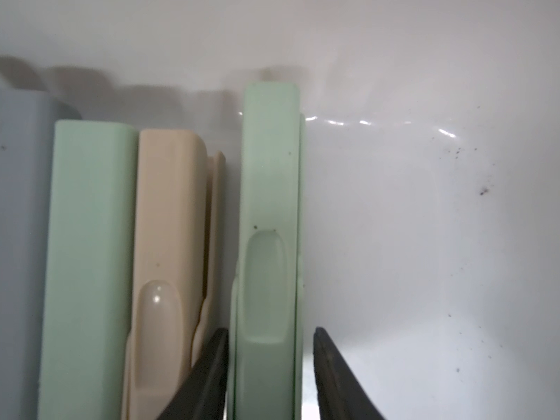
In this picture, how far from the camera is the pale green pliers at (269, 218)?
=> about 3.1 inches
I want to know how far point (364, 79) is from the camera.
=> about 3.9 inches
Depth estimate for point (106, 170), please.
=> about 2.9 inches
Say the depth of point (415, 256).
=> about 4.5 inches
